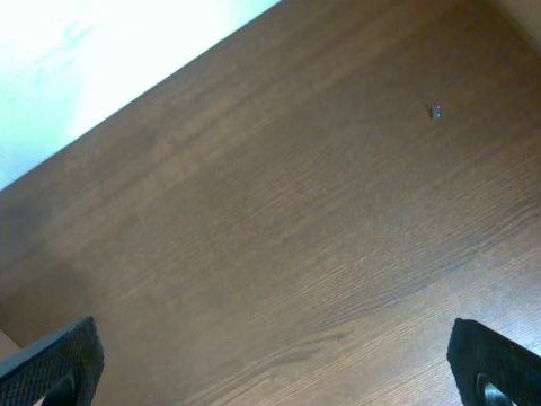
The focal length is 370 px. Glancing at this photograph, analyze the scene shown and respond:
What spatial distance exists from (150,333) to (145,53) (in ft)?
1.18

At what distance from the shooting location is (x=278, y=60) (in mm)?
496

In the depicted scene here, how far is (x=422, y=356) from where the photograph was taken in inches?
15.80

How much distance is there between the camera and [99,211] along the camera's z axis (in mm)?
515

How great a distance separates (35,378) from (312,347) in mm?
393

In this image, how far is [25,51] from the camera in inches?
15.11

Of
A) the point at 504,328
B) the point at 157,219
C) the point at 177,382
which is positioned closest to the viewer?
the point at 504,328

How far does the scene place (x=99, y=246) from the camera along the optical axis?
1.661 ft

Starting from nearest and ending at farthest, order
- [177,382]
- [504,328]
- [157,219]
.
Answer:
1. [504,328]
2. [177,382]
3. [157,219]

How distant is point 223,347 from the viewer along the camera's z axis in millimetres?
449

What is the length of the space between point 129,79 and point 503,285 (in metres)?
0.53

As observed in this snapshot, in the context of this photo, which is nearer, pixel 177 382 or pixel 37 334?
pixel 177 382

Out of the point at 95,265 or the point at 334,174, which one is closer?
the point at 334,174

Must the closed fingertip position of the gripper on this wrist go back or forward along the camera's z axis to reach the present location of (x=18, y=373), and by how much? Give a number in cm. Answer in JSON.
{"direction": "back", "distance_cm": 2.9}

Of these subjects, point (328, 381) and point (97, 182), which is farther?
point (97, 182)

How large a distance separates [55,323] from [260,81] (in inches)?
16.97

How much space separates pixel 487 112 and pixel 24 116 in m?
0.57

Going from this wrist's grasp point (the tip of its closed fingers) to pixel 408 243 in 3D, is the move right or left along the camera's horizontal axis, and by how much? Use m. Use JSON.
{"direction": "right", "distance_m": 0.160}

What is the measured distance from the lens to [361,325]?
42.0 cm

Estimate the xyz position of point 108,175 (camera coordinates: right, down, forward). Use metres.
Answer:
(-0.229, -0.039, 0.522)

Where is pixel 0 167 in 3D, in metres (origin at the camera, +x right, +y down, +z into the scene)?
(-0.378, -0.050, 0.515)

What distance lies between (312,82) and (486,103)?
213mm

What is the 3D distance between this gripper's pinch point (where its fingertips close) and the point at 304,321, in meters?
0.36

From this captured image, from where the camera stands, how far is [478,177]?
41.8 centimetres

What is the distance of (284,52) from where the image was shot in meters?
0.50

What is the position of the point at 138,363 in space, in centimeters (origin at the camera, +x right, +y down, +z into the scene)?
(-16.9, 20.5, 46.8)

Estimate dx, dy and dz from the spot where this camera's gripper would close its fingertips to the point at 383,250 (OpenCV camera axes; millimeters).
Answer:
(132, 22, 333)
